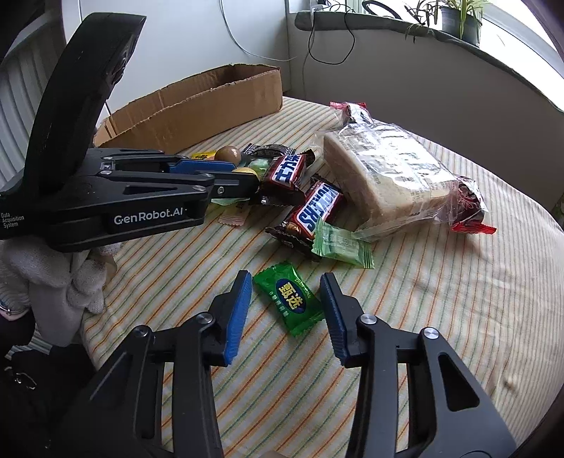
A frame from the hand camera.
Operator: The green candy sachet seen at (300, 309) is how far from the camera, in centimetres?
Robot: 11.5 centimetres.
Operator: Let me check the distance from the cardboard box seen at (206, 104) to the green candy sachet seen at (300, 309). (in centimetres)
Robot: 22.9 centimetres.
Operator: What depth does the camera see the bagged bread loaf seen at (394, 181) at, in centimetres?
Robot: 12.7 centimetres.
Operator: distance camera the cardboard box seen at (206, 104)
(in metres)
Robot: 0.211 metres.
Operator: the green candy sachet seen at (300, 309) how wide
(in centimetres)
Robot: 2.1 centimetres.
